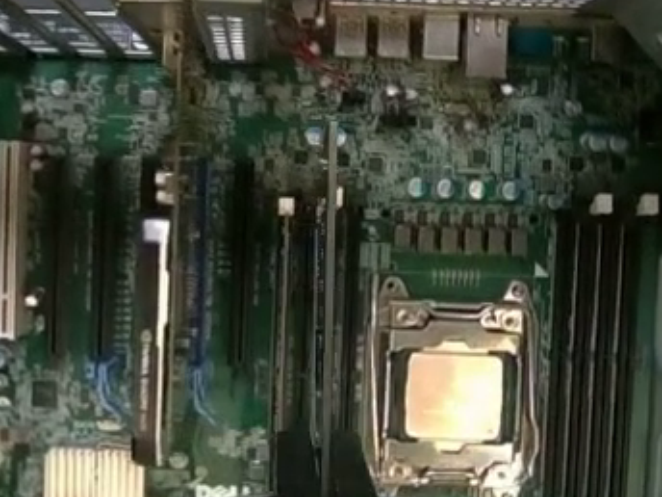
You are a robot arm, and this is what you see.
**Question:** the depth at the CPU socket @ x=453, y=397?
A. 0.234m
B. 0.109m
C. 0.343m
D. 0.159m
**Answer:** C

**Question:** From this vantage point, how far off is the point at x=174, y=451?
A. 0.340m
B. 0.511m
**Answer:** A

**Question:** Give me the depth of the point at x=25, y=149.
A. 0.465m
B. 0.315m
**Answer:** B

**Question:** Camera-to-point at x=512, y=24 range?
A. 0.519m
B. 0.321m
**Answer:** B

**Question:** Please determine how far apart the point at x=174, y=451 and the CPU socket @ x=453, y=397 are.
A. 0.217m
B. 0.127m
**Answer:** B

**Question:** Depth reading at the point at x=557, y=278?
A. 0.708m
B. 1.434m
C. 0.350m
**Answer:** C

